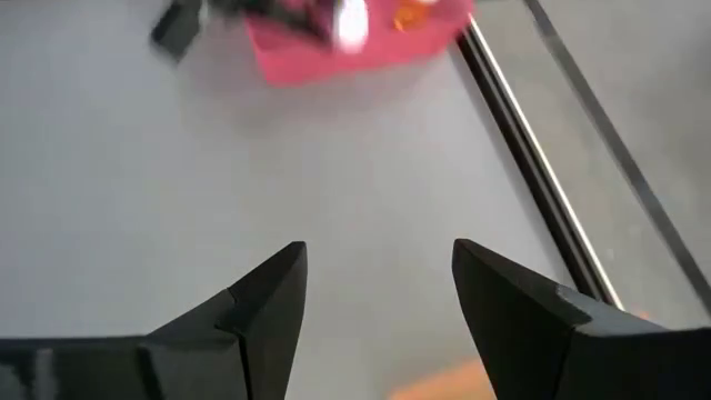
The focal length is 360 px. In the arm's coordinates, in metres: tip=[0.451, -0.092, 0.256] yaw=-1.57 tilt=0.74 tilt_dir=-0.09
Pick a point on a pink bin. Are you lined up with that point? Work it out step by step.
Pink bin: pixel (294, 62)
Spot straight below the gripper: (342, 318)
Error right in the image ≈ -0.064 m
Error up in the image ≈ 0.274 m
Image right, in the arm's axes = (cos(yaw), sin(yaw)) = (cos(-1.57), sin(-1.57)) = (0.001, -1.000)
Image up, in the arm's axes = (-sin(yaw), cos(yaw)) = (1.000, 0.001)
Move = error right · image right + error up · image up = -0.064 · (0.001, -1.000) + 0.274 · (1.000, 0.001) = (0.274, 0.064) m
Goal = tip + move = (0.451, -0.092) + (0.274, 0.064) = (0.725, -0.028) m
Distance to move = √(0.274² + 0.064²) = 0.281 m
Lined up (within 0.02 m)? 0.281 ≥ 0.02, so no
